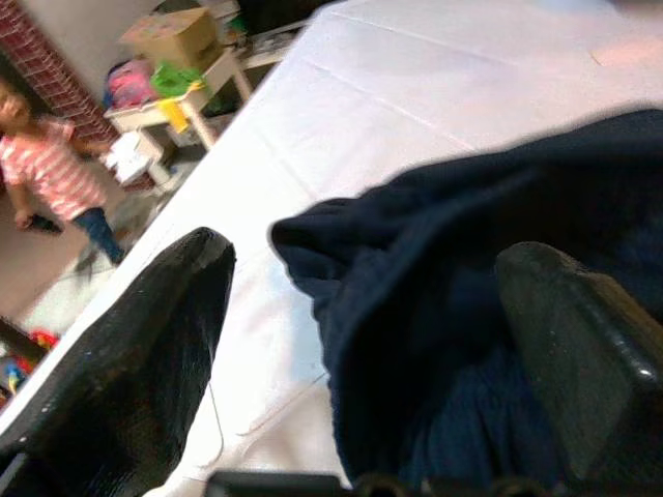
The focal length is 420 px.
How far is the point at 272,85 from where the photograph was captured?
494mm

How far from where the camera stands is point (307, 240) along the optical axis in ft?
0.673

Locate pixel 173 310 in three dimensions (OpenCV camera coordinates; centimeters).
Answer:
(-2.6, 1.1, 6.8)

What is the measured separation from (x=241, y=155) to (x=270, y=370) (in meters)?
0.238

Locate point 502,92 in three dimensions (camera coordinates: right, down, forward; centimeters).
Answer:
(13.4, -12.0, 33.0)

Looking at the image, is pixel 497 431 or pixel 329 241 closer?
pixel 497 431

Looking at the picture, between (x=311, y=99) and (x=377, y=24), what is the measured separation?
174 mm

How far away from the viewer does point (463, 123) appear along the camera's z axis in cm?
31.7

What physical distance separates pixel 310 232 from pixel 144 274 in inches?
5.12

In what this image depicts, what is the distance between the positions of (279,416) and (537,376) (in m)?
0.135

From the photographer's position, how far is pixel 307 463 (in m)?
0.172

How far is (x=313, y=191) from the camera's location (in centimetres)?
31.2

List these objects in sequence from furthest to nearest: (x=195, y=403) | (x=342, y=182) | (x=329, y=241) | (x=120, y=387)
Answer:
(x=342, y=182), (x=329, y=241), (x=195, y=403), (x=120, y=387)

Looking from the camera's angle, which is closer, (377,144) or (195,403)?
(195,403)

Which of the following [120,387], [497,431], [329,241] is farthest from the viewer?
[329,241]

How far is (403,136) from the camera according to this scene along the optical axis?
330mm

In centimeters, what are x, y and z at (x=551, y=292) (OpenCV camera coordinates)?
(4.2, 0.9, 8.1)

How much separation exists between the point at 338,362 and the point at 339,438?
0.026m

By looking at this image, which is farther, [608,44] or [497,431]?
[608,44]

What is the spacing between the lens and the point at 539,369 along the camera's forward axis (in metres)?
0.086

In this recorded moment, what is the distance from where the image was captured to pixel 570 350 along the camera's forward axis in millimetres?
75

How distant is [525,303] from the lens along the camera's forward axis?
0.091 meters

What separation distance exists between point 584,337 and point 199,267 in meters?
0.069
